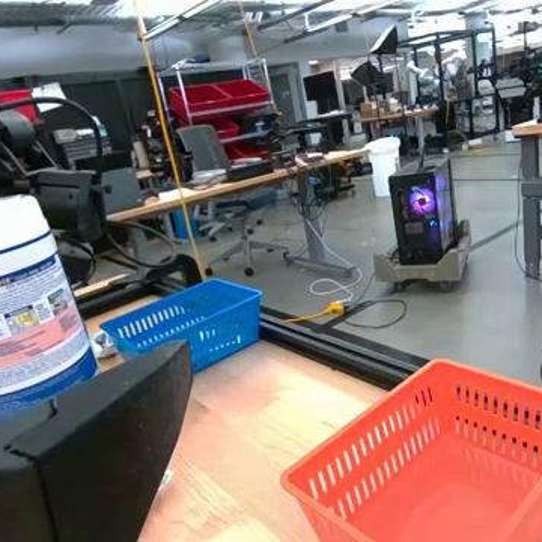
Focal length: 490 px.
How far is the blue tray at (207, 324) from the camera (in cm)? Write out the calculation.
True size ≈ 15.9 cm
Edges: (124, 358), (260, 301)
Size in pixels = sqrt((260 - 124)^2 + (358 - 301)^2) = 147 px
Distance from the camera = focal length * true size / size in pixels = 490 * 15.9 / 147 = 53.0 cm
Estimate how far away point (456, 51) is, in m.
4.473
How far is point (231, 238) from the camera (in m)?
3.883
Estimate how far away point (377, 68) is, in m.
4.402
